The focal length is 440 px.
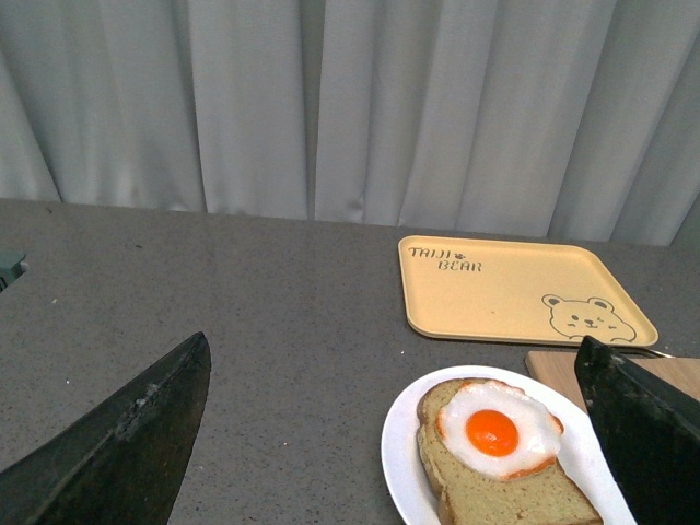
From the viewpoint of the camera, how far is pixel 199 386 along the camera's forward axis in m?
0.092

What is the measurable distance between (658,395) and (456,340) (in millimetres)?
451

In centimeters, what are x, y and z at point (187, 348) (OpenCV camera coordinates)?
(-3.3, 1.6, 8.9)

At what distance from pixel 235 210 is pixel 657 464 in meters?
0.730

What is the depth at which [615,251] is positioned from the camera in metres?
0.728

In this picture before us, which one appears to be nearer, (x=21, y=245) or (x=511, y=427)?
(x=511, y=427)

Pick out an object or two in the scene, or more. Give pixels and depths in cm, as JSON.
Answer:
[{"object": "plate", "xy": [399, 461], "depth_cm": 35.1}]

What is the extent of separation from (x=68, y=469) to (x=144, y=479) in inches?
0.63

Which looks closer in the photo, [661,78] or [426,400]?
[426,400]

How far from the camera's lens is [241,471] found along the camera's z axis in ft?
1.182

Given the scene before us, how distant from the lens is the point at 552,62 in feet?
1.939

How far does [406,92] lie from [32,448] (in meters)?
0.596

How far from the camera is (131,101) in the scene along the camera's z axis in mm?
636

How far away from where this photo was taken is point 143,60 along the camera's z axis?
1.995ft

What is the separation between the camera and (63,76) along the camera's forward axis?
0.640 meters

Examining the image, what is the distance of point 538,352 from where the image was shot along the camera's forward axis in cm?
48.9

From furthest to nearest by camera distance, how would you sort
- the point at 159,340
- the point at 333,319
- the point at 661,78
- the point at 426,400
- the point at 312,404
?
1. the point at 661,78
2. the point at 333,319
3. the point at 159,340
4. the point at 312,404
5. the point at 426,400

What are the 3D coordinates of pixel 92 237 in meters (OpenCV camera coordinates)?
(-0.392, -0.047, 0.662)
